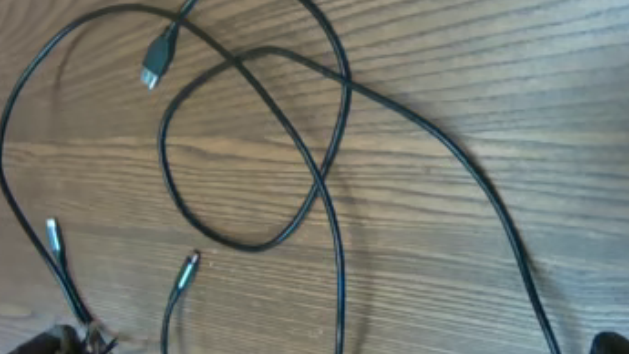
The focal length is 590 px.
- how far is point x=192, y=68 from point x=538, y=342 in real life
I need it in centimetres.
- 28.3 cm
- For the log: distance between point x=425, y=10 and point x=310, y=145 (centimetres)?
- 11.2 cm
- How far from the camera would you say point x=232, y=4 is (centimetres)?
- 38.6 cm
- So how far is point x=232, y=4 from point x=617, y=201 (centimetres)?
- 25.9 cm
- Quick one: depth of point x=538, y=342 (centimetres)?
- 32.5 cm
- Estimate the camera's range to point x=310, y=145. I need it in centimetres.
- 37.7 cm
